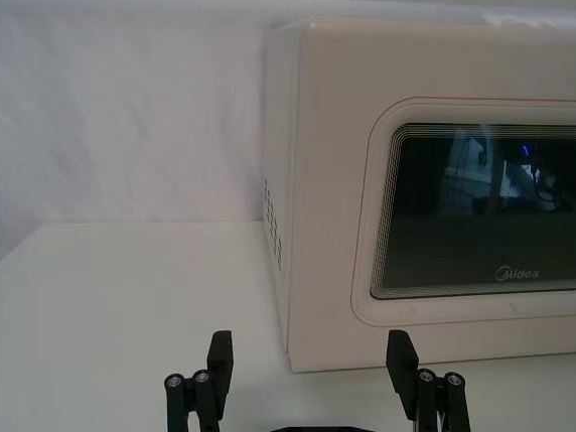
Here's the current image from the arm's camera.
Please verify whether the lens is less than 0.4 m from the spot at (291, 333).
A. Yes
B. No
A. Yes
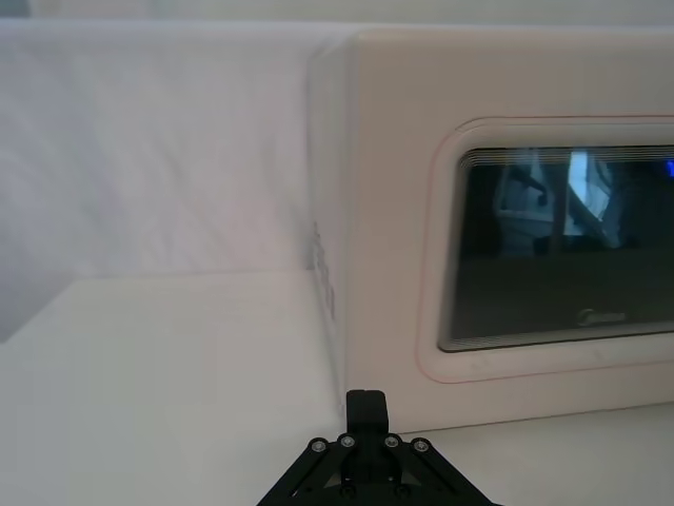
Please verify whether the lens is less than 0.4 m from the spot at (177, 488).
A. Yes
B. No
A. Yes
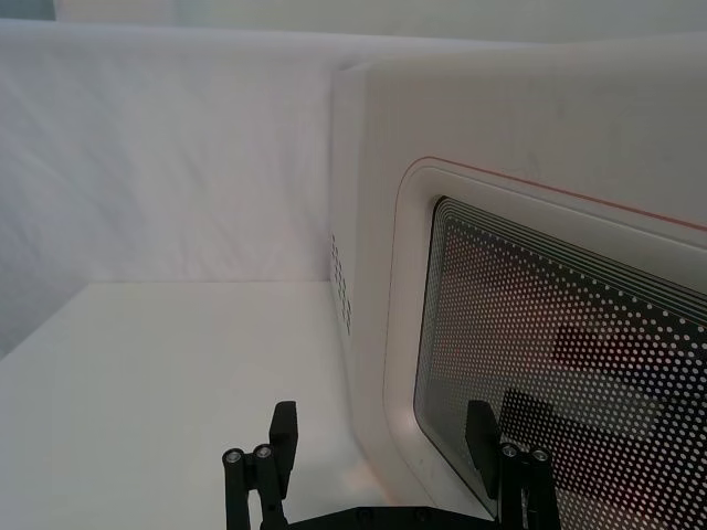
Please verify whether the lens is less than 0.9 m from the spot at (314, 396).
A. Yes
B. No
A. Yes
